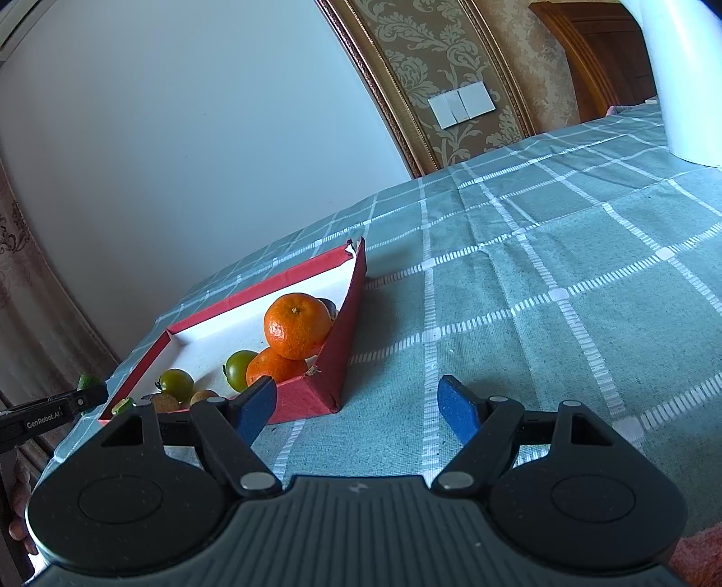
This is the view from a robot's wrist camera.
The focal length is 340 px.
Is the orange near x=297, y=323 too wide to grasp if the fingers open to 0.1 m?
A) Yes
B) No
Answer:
B
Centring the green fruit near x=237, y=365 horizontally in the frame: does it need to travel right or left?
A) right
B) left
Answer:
A
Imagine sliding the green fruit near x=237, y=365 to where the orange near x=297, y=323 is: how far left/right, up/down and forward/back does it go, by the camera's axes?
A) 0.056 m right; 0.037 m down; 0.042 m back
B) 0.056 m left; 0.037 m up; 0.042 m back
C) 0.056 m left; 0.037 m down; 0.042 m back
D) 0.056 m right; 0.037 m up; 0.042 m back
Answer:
D
